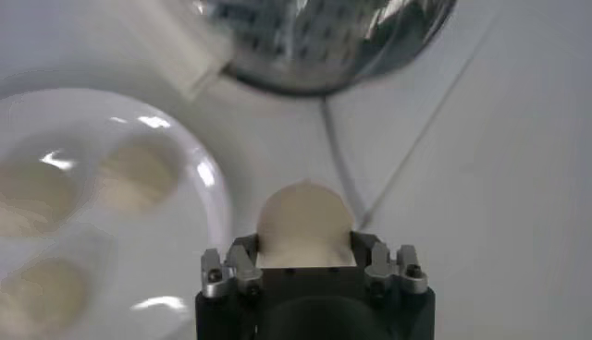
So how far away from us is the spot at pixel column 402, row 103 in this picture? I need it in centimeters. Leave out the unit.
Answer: 55.7
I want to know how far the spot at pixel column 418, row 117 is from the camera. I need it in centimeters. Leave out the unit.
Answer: 57.6
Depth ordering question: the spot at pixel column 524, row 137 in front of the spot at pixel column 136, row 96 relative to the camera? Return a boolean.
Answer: False
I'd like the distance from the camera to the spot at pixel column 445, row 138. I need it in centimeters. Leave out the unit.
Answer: 60.3
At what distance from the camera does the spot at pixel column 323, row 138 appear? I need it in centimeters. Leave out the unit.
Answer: 50.7
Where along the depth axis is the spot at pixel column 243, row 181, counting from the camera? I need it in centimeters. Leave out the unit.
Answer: 45.8
